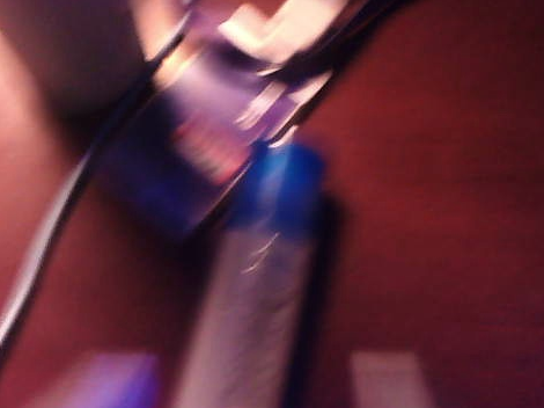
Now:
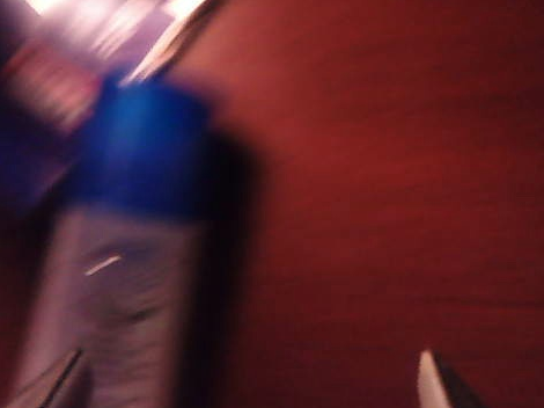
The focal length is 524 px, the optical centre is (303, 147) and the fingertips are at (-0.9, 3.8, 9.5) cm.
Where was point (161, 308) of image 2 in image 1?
[289, 303]
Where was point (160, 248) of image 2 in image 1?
[290, 260]
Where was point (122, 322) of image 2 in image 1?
[266, 310]
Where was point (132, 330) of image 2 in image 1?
[272, 317]
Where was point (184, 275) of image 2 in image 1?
[302, 282]
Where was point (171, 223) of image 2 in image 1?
[297, 243]
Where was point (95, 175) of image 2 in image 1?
[252, 206]
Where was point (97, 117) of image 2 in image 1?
[253, 166]
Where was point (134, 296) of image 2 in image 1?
[274, 292]
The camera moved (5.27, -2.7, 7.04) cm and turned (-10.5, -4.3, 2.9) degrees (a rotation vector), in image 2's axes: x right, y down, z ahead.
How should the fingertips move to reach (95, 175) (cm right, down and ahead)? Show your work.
Match in image 1: (252, 206)
Lens distortion: small
With the camera's turn undone = (252, 206) rotated by (10.5, 4.3, -2.9) degrees = (292, 111)
Parallax in x = 292 - 95 = 197 px
Pixels from centre = 292 - 303 = -11 px
Depth = (focal length * move right - pixels from centre * move ahead) / parallax = (524 * 5.27 - (-11) * 7.04) / 197 = (2761.48 - (-77.44)) / 197 = 2838.92 / 197 = 14.4 cm
Right of the camera = (x - centre x) * depth / focal length = (95 - 303) * 14.4 / 524 = -5.7 cm
Down from the camera = (y - centre y) * depth / focal length = (175 - 147) * 14.4 / 524 = 0.8 cm
From the fingertips = (right, down, depth) - fingertips = (-5.7, 0.8, 14.4) - (-0.9, 3.8, 9.5) = (-4.8, -3.0, 4.9) cm
Between the fingers? no
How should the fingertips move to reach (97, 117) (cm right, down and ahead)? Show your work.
Match in image 1: (253, 166)
Lens distortion: small
With the camera's turn undone = (253, 166) rotated by (10.5, 4.3, -2.9) degrees = (291, 71)
Parallax in x = 291 - 97 = 194 px
Pixels from centre = 291 - 303 = -12 px
Depth = (focal length * move right - pixels from centre * move ahead) / parallax = (524 * 5.27 - (-12) * 7.04) / 194 = (2761.48 - (-84.48)) / 194 = 2845.96 / 194 = 14.7 cm
Right of the camera = (x - centre x) * depth / focal length = (97 - 303) * 14.7 / 524 = -5.8 cm
Down from the camera = (y - centre y) * depth / focal length = (117 - 147) * 14.7 / 524 = -0.8 cm
From the fingertips = (right, down, depth) - fingertips = (-5.8, -0.8, 14.7) - (-0.9, 3.8, 9.5) = (-4.9, -4.6, 5.2) cm
Between the fingers? no
